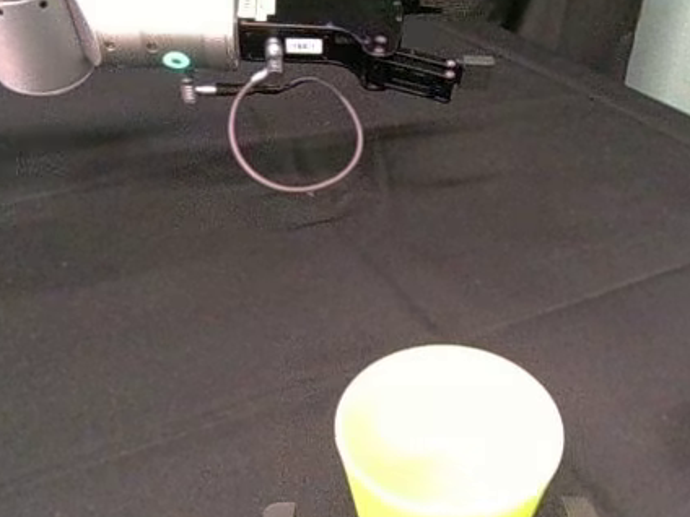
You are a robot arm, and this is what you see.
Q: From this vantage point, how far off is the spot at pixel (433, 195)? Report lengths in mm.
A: Estimated at 459mm.
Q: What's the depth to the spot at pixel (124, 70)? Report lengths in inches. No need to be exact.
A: Looks like 28in.
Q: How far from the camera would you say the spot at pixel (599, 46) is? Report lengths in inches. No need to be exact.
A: 33in, roughly.
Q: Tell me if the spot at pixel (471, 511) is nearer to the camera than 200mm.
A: yes
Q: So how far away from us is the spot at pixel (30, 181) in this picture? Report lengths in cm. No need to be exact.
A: About 50cm.
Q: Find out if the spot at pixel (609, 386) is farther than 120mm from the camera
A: yes
